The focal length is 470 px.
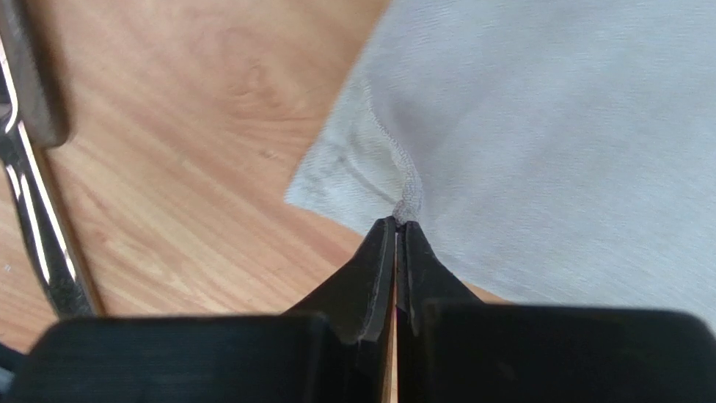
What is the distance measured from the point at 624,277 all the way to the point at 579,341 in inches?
7.89

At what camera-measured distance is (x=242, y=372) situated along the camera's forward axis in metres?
0.033

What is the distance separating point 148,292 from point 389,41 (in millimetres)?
144

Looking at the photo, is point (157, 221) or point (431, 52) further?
point (157, 221)

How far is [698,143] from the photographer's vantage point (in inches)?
6.90

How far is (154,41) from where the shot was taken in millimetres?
161

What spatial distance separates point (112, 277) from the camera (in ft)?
0.671

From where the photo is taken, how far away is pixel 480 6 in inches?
6.07

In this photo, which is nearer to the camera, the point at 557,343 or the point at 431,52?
the point at 557,343

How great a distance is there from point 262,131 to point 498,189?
0.093 m

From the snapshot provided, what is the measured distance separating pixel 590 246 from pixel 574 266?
1.1 centimetres

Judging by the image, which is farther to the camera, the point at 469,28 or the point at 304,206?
the point at 304,206

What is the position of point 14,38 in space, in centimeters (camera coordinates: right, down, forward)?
(-11.1, -5.3, 15.9)

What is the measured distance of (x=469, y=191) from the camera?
0.184 metres

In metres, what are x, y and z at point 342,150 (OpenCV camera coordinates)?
(-0.006, -0.019, 0.177)

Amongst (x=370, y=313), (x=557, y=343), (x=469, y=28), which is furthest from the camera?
(x=469, y=28)

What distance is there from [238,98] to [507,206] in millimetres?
111

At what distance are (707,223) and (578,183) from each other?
0.065 metres

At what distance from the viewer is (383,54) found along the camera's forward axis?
0.162 m

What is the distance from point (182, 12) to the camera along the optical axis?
157 mm

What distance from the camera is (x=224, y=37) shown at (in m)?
0.160

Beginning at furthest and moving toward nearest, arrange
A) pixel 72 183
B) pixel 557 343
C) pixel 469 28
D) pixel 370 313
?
1. pixel 72 183
2. pixel 469 28
3. pixel 370 313
4. pixel 557 343

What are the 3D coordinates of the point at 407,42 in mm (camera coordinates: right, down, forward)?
(17, -55, 160)
